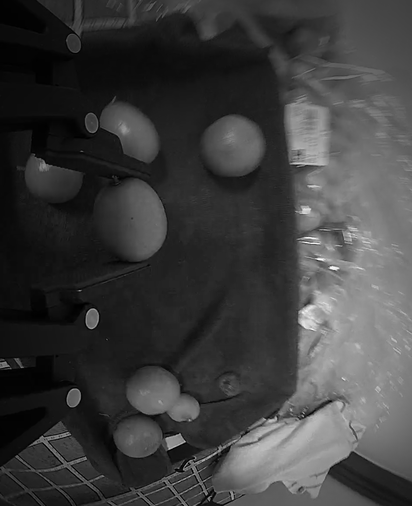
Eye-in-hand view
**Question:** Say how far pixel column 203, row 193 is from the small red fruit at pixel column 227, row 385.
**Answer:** 17.0 centimeters.

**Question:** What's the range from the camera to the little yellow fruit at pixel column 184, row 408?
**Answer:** 19.9 centimeters.

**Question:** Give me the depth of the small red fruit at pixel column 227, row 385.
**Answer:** 22.7 centimeters.

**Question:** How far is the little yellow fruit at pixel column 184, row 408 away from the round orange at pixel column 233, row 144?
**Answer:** 20.6 centimeters.

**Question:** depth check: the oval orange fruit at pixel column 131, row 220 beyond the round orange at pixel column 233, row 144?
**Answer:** Nope.

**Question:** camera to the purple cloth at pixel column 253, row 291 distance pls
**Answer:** 23.1 centimeters.

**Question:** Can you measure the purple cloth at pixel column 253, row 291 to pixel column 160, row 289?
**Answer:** 8.5 centimeters.

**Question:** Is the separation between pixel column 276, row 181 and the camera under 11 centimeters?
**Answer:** Nope.

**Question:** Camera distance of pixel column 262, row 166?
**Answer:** 19.0 centimeters.

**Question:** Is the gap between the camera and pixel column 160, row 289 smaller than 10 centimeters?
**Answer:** Nope.

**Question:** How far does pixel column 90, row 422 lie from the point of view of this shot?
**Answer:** 17.3 centimeters.

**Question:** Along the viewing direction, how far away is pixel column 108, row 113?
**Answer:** 12.5 centimeters.

